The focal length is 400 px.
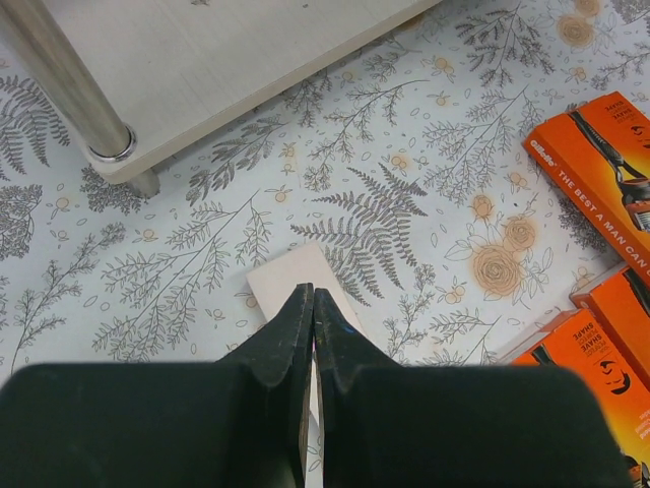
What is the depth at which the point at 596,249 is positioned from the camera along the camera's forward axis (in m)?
0.343

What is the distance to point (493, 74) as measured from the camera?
15.03 inches

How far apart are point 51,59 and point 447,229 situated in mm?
286

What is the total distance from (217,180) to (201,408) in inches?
12.25

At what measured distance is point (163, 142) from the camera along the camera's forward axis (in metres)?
0.260

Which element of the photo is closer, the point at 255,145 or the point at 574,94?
the point at 255,145

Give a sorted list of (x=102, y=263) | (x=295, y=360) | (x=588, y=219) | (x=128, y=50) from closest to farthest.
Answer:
(x=295, y=360), (x=128, y=50), (x=102, y=263), (x=588, y=219)

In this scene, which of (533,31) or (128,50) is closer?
(128,50)

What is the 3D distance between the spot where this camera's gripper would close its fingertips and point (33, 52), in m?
0.157

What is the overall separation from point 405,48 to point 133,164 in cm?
27.5

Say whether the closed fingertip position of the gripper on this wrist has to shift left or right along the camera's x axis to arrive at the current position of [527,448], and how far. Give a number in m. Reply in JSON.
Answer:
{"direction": "right", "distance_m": 0.017}

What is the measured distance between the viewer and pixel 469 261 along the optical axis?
0.329 metres

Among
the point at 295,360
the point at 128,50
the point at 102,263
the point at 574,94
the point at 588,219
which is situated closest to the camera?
the point at 295,360

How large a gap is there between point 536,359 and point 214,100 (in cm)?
29.5

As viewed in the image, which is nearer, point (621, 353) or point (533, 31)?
point (621, 353)

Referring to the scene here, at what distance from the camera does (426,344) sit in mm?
308

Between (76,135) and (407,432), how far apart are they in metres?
0.283

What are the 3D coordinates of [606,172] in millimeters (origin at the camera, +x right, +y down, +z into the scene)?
(240, -62, 325)

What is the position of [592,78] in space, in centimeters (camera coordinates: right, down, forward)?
(27.5, -16.9, 39.3)

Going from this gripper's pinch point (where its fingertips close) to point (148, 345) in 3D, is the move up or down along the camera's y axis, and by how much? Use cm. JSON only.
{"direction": "down", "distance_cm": 5.3}

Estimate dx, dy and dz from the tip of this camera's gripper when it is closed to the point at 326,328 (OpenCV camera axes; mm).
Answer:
(4, 2, -50)

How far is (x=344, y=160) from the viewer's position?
342mm

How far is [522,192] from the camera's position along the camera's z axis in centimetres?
35.1

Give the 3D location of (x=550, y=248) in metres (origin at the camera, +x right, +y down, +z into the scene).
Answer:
(0.201, 0.001, 0.339)

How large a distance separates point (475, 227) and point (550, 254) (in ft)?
0.227

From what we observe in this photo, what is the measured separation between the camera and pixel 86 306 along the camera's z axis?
0.953 ft

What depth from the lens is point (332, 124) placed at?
1.149ft
